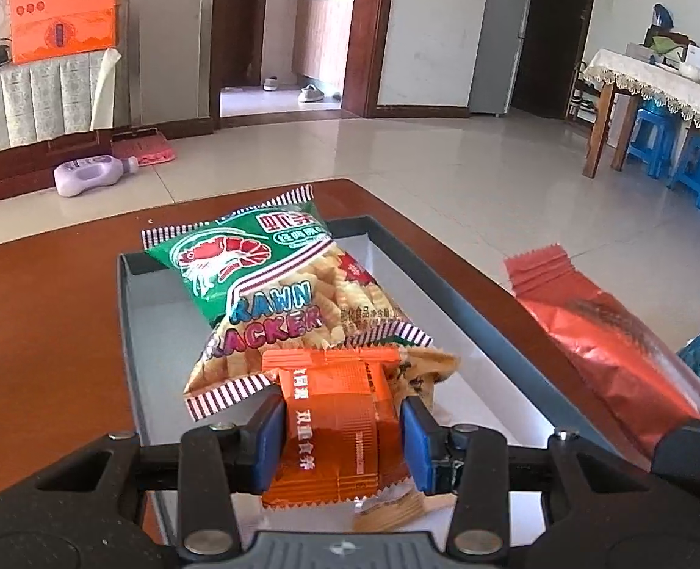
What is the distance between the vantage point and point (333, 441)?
12.7 centimetres

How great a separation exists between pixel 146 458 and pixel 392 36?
2.79 meters

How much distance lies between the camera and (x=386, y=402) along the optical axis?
0.438ft

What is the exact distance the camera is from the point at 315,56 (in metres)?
3.12

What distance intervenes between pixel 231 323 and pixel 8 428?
0.14 meters

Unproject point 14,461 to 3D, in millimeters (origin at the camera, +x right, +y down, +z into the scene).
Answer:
(-160, 83, 160)

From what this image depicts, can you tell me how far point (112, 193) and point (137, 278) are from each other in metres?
1.47

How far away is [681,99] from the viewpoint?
1665mm

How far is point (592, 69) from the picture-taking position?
6.609ft

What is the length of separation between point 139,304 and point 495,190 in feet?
6.04

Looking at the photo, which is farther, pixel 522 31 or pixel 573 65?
pixel 573 65

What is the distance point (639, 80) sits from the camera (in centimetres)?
182.0

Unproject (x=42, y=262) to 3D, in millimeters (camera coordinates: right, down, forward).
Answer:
(-238, -19, 292)

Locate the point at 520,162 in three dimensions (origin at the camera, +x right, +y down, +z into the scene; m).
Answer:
(0.941, -0.679, 2.314)

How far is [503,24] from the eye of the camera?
2.79 metres

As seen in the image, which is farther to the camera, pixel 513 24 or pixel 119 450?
pixel 513 24

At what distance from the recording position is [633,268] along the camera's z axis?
144.8 centimetres

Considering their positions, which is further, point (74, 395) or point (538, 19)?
point (538, 19)

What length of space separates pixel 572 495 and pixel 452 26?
3.12m

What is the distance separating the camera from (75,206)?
1362mm

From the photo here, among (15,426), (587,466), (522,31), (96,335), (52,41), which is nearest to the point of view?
(587,466)

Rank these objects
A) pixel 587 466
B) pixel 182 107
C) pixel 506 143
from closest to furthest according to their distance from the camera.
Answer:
pixel 587 466 < pixel 182 107 < pixel 506 143

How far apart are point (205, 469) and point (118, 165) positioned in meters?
1.72
